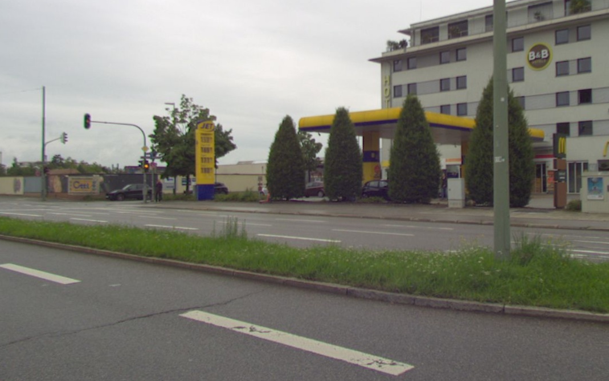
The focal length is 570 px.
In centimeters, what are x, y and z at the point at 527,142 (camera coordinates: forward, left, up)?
(2597, -1054, 219)

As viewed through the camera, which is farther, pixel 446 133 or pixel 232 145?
pixel 232 145

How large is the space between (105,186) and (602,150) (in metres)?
47.0

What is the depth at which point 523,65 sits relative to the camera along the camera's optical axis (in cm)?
5159

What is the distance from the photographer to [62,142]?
5361 centimetres

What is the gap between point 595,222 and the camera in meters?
20.5

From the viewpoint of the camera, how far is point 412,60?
60588mm

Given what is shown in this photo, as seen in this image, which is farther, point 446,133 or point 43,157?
point 43,157

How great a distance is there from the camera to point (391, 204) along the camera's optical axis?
99.1ft

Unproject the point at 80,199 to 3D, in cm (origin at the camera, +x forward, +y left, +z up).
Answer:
(5763, 2179, -78)

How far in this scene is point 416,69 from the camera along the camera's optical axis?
197ft

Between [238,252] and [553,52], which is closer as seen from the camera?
[238,252]

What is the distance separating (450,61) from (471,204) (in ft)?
106

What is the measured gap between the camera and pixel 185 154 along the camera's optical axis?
45.4m

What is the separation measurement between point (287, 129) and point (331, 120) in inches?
115

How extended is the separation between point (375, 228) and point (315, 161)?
3751 centimetres

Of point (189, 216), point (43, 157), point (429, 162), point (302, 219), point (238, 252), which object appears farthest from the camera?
point (43, 157)

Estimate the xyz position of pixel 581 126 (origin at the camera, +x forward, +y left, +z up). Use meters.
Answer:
(47.92, -24.31, 5.41)

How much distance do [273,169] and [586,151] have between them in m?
28.7

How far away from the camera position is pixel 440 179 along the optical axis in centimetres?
2965

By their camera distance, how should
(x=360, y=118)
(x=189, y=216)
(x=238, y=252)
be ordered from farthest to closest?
(x=360, y=118) → (x=189, y=216) → (x=238, y=252)

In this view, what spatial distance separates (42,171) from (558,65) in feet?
161

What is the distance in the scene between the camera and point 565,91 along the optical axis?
160ft
